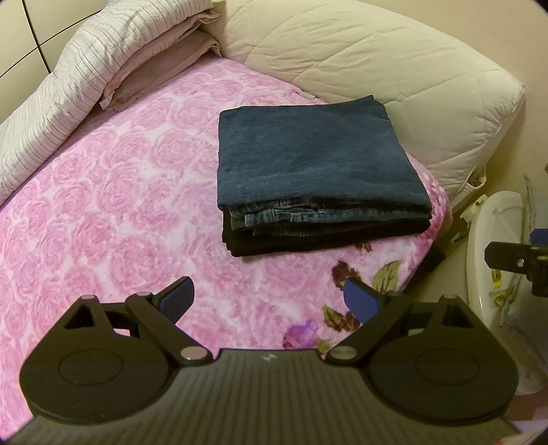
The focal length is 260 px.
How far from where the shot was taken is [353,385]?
5.0 cm

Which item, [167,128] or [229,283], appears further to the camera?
[167,128]

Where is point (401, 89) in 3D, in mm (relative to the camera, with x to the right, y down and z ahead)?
(258, -281, 410)

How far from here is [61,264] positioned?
0.392 m

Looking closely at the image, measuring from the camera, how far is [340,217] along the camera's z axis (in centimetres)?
32.5

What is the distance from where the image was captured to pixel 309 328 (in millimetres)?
341

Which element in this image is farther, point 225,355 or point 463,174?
point 463,174

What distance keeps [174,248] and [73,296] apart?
240 mm

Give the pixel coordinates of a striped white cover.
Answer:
[69,85]

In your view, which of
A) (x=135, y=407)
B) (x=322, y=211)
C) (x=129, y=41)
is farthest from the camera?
(x=129, y=41)

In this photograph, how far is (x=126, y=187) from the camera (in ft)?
1.511

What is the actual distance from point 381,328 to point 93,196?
0.583 metres

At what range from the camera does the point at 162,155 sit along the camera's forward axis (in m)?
0.497

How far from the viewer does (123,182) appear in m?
0.467

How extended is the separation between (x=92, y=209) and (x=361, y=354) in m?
0.561

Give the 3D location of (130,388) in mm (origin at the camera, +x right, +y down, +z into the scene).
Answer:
(-34, 38, 45)

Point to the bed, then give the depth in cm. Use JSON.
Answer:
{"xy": [102, 212], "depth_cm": 43.6}

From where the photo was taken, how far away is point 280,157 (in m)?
0.345

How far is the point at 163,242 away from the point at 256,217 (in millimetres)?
189
